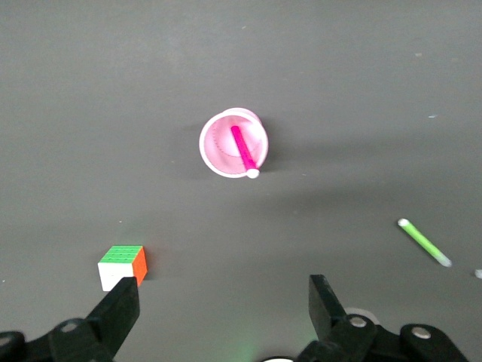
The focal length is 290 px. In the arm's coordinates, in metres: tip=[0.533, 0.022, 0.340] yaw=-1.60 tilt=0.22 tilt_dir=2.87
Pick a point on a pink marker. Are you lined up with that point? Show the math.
Pink marker: at (250, 165)
Spot straight below the gripper: (244, 174)
Error right in the image ≈ 0.008 m
Error up in the image ≈ 0.016 m
Image right, in the arm's axes = (cos(yaw), sin(yaw)) = (cos(-1.60), sin(-1.60)) = (-0.029, -1.000)
Image up, in the arm's axes = (-sin(yaw), cos(yaw)) = (1.000, -0.029)
Move = error right × image right + error up × image up = 0.008 × (-0.029, -1.000) + 0.016 × (1.000, -0.029) = (0.016, -0.008) m
Goal = tip + move = (0.533, 0.022) + (0.016, -0.008) = (0.549, 0.014) m
Length of the move = √(0.016² + (-0.008)²) = 0.018 m
Lined up (within 0.02 m)? 0.018 < 0.02, so yes
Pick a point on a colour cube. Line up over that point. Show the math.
Colour cube: at (124, 260)
Spot straight below the gripper: (244, 174)
Error right in the image ≈ -0.219 m
Error up in the image ≈ -0.168 m
Image right, in the arm's axes = (cos(yaw), sin(yaw)) = (cos(-1.60), sin(-1.60)) = (-0.029, -1.000)
Image up, in the arm's axes = (-sin(yaw), cos(yaw)) = (1.000, -0.029)
Move = error right × image right + error up × image up = -0.219 × (-0.029, -1.000) + (-0.168) × (1.000, -0.029) = (-0.162, 0.224) m
Goal = tip + move = (0.533, 0.022) + (-0.162, 0.224) = (0.371, 0.246) m
Length of the move = √((-0.162)² + 0.224²) = 0.276 m
Lined up to begin with (within 0.02 m)? 0.276 ≥ 0.02, so no
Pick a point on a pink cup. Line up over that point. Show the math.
Pink cup: at (221, 147)
Spot straight below the gripper: (244, 174)
Error right in the image ≈ -0.043 m
Error up in the image ≈ 0.024 m
Image right, in the arm's axes = (cos(yaw), sin(yaw)) = (cos(-1.60), sin(-1.60)) = (-0.029, -1.000)
Image up, in the arm's axes = (-sin(yaw), cos(yaw)) = (1.000, -0.029)
Move = error right × image right + error up × image up = -0.043 × (-0.029, -1.000) + 0.024 × (1.000, -0.029) = (0.025, 0.042) m
Goal = tip + move = (0.533, 0.022) + (0.025, 0.042) = (0.558, 0.064) m
Length of the move = √(0.025² + 0.042²) = 0.049 m
Lined up to begin with (within 0.02 m)? 0.049 ≥ 0.02, so no
